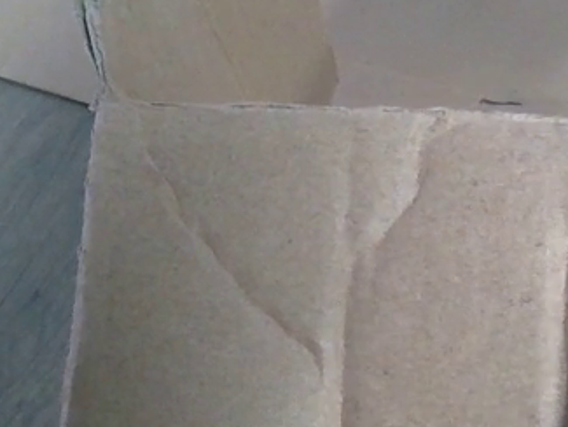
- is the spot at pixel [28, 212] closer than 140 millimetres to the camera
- Nope
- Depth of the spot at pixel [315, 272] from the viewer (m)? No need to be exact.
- The spot at pixel [315, 272] sits about 0.07 metres away.
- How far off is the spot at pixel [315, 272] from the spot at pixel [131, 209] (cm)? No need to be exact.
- That's roughly 2 centimetres.
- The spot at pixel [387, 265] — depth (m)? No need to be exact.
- Close to 0.07 metres.
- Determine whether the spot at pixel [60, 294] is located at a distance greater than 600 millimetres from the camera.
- Nope
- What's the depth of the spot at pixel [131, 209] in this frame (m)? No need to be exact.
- It's 0.07 metres away.
